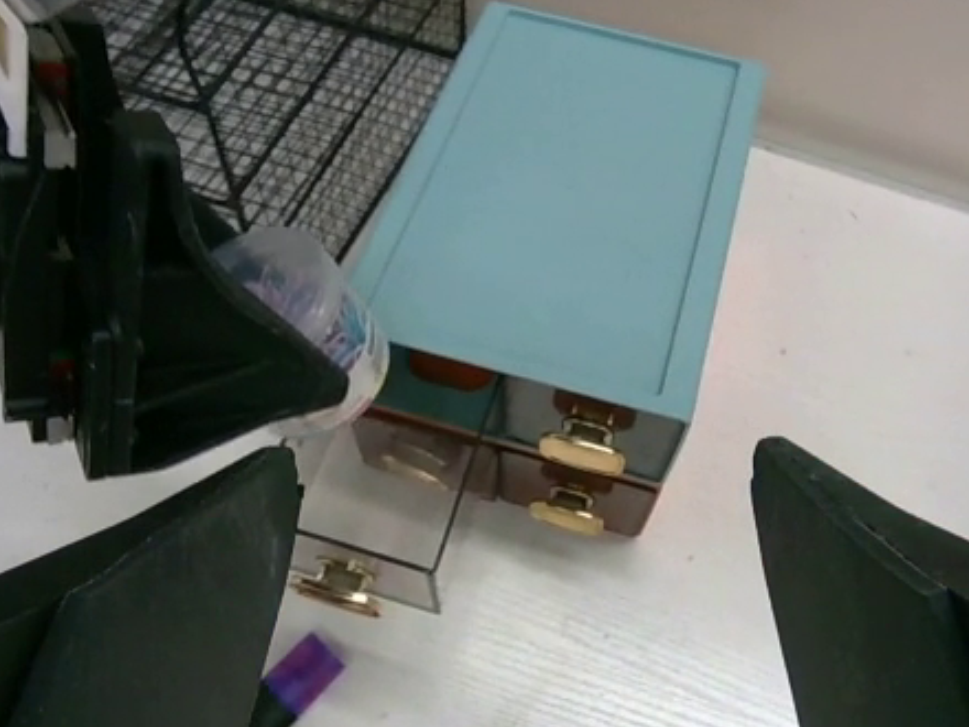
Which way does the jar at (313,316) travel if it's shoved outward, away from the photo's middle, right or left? left
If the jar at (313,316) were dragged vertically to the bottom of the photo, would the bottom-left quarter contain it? yes
